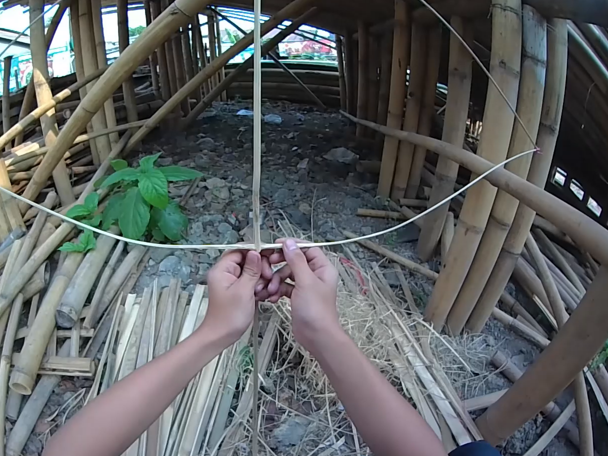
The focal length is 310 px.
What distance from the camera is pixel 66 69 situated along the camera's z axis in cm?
598.3

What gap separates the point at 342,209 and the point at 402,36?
0.99 metres

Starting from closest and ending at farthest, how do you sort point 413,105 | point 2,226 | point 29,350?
1. point 29,350
2. point 2,226
3. point 413,105

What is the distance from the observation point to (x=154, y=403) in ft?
0.84

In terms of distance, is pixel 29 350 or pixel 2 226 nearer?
pixel 29 350

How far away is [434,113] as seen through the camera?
150.2 centimetres

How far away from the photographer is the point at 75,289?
723 millimetres

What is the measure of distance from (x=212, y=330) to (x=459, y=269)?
768mm

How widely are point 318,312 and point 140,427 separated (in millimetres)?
235

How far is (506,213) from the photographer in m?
0.73

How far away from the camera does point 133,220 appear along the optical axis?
101.8cm

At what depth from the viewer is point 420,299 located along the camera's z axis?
3.596 ft

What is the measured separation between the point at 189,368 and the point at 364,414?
0.676 ft

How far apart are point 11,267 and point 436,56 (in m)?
2.13

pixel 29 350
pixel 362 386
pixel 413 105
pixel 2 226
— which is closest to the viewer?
pixel 362 386

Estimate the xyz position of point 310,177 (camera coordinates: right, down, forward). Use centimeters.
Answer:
(4.6, -31.2, 189.9)

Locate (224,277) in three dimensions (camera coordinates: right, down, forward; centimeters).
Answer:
(-9.0, 5.6, 33.8)

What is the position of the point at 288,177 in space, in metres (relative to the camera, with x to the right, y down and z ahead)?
(-0.088, -0.307, 1.861)

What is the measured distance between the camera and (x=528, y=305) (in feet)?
3.62

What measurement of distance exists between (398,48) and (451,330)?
4.353 feet

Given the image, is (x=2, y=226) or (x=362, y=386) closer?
(x=362, y=386)

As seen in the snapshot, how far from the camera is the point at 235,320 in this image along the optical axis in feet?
1.06
